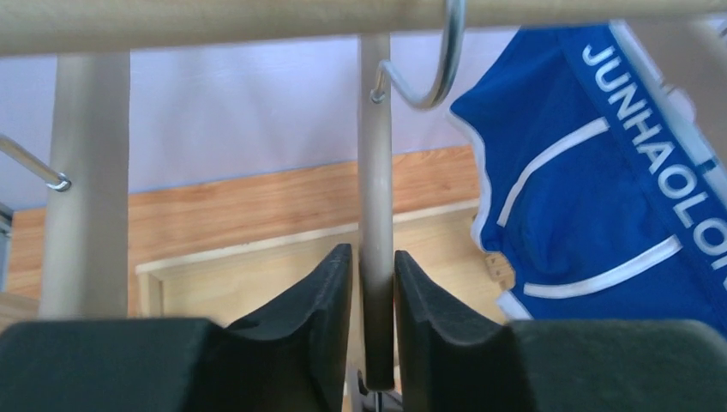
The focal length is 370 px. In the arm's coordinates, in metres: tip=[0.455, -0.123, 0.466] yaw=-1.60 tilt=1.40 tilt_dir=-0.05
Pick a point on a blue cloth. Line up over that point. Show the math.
Blue cloth: at (602, 216)
Going straight down, the gripper lands at: (368, 255)
Gap right in the image: about 0.175 m
Gap up in the image: about 0.071 m
Image right, in the arm's axes = (cos(yaw), sin(yaw)) = (cos(-1.60), sin(-1.60)) = (-0.029, -1.000)
Image up, in the arm's axes = (-sin(yaw), cos(yaw)) = (1.000, -0.029)
Move = gap right * image right + gap up * image up = 0.175 * (-0.029, -1.000) + 0.071 * (1.000, -0.029) = (0.066, -0.177) m
New position = tip + move = (0.455, -0.123) + (0.066, -0.177) = (0.521, -0.300) m
Distance to move = sqrt(0.066^2 + (-0.177)^2) = 0.189 m
Already lined up (within 0.02 m)? 0.189 >= 0.02, so no
